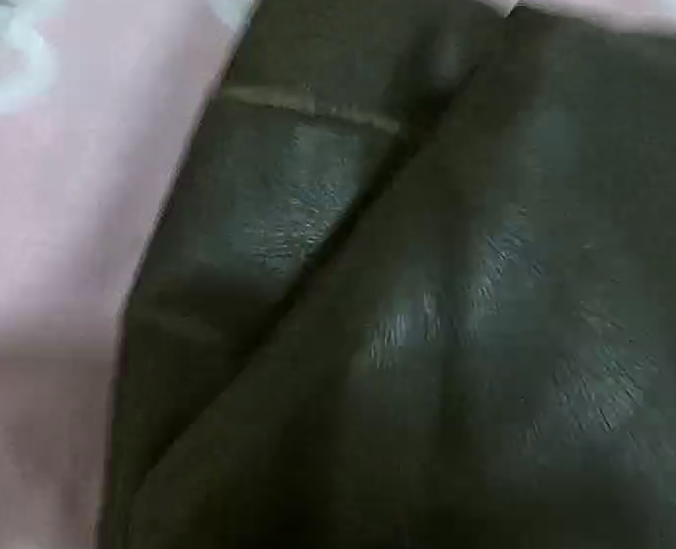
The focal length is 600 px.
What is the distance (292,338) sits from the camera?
0.122 metres

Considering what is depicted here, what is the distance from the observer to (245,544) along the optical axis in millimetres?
108

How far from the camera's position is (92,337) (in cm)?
13.3

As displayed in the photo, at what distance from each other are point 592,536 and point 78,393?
0.129 metres

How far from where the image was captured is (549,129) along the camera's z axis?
0.155 m

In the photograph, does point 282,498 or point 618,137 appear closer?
point 282,498

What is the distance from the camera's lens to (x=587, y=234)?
0.149 meters

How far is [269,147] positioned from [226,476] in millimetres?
78

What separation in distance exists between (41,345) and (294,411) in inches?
2.57

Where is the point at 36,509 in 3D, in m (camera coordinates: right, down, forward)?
(-0.074, 0.052, 0.123)

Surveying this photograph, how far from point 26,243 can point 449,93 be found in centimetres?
11.5

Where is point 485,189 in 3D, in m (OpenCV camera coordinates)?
(0.036, -0.022, 0.143)

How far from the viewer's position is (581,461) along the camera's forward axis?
5.11 inches

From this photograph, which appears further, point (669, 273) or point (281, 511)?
point (669, 273)

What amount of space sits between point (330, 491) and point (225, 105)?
0.097 meters

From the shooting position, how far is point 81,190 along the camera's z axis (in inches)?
5.57

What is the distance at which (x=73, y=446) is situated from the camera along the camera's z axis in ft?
0.420

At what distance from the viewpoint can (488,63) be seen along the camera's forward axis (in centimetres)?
16.2

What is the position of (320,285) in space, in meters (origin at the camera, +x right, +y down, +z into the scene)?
(-0.004, 0.002, 0.128)

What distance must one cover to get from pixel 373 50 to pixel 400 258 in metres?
0.064
